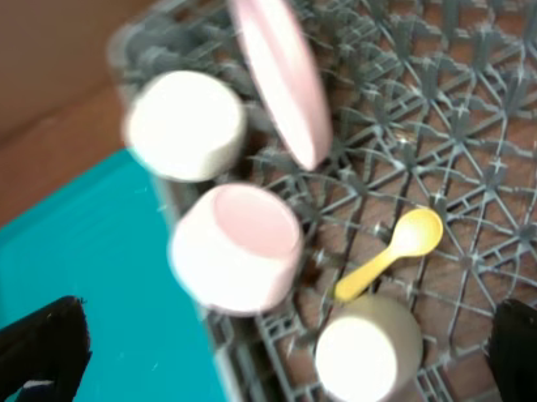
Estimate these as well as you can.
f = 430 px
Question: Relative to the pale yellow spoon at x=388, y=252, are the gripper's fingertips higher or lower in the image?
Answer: lower

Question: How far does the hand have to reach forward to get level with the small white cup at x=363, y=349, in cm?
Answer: 14.0

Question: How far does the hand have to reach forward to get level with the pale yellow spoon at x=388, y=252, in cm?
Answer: 22.1

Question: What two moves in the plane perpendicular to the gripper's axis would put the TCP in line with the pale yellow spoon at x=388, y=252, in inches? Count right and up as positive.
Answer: (+3.3, -5.6)

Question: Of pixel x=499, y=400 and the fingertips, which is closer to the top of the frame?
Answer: the fingertips

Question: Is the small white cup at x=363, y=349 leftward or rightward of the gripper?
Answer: right

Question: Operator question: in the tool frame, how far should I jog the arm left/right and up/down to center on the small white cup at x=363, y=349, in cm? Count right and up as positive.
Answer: (+5.2, -16.4)

